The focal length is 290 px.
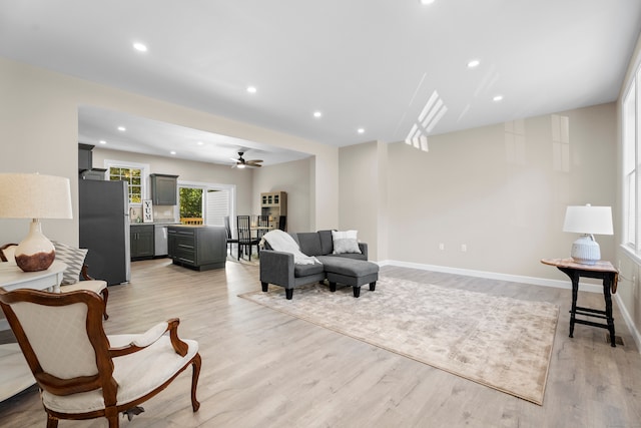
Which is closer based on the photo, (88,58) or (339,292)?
(88,58)

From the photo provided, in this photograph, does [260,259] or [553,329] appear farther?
[260,259]

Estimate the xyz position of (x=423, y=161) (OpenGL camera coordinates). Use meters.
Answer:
(2.20, 1.11, -6.19)

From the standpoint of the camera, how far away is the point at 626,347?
2.55 m

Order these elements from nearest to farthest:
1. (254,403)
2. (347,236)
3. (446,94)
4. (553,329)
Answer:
(254,403) → (553,329) → (446,94) → (347,236)

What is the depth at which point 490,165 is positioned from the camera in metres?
5.32

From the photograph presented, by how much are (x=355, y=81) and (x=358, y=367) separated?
10.6 ft

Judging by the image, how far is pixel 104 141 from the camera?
6270mm

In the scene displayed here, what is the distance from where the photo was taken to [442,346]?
8.43 ft

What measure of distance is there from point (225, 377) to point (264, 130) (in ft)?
15.3

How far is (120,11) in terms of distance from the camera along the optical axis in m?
2.41

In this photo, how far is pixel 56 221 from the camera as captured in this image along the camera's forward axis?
349 centimetres

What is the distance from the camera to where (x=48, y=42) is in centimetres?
287

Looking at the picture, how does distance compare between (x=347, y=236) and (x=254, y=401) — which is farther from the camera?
(x=347, y=236)

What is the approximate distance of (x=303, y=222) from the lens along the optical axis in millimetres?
8336

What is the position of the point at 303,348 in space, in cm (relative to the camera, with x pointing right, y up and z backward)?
(-15, -118, -254)

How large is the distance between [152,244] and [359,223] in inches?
206

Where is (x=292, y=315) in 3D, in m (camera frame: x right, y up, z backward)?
(-0.32, -1.16, -3.33)

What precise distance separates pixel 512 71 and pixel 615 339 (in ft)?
9.69

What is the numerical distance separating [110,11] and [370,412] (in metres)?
3.58

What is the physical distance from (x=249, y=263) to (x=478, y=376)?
18.3 feet

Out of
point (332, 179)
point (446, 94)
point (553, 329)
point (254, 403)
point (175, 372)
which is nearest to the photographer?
point (175, 372)

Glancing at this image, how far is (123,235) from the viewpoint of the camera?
473 cm
